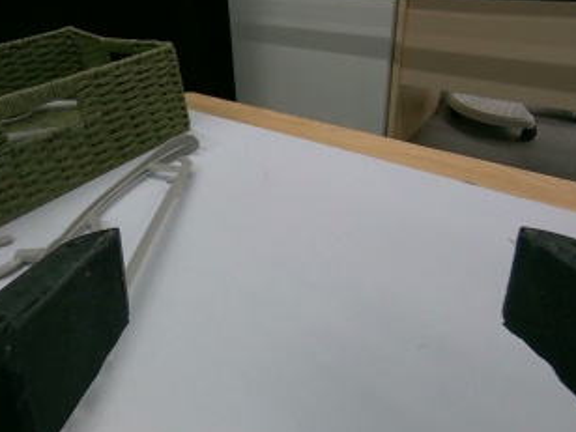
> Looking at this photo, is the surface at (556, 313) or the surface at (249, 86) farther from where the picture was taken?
The surface at (249, 86)
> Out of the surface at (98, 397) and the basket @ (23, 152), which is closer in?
The surface at (98, 397)
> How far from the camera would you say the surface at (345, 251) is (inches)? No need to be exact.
14 in
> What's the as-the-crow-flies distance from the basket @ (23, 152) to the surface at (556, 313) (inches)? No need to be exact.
19 in
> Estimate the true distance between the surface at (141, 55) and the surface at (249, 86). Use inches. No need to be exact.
57 in
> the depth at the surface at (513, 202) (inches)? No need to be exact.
16 in
